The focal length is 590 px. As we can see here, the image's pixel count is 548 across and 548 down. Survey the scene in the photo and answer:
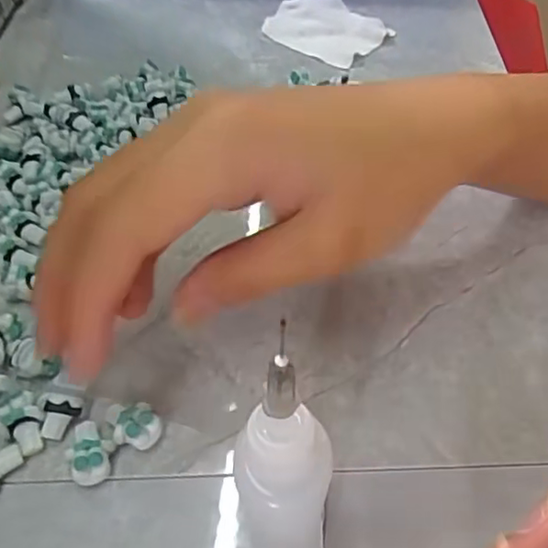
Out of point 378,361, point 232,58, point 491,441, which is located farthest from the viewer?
point 232,58

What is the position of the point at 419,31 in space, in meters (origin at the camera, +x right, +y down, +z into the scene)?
(0.091, -0.150, 0.354)

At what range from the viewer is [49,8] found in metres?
0.381

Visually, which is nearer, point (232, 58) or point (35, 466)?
point (35, 466)

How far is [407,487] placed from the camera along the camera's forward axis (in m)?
0.183

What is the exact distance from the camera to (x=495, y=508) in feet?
0.578

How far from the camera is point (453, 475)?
184 mm

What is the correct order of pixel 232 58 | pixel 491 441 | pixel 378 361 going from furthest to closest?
pixel 232 58 → pixel 378 361 → pixel 491 441

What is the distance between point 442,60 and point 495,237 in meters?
0.144

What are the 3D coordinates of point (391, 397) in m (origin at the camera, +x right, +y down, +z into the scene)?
(0.041, 0.042, 0.202)

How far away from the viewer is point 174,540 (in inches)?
7.07

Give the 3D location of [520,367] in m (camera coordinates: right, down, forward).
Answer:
(0.088, 0.033, 0.204)

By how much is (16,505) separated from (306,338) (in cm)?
10.1

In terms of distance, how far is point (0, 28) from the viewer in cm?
36.1

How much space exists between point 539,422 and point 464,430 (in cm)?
2.6

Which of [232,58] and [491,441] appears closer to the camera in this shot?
[491,441]

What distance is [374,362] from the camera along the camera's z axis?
0.689 ft

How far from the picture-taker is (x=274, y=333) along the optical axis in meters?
0.219

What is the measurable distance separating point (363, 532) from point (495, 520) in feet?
0.130

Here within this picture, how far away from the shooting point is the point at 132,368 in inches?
8.48

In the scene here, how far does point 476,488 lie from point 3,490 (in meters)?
0.143

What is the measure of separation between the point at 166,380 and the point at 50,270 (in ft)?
0.191

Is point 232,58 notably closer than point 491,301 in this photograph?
No
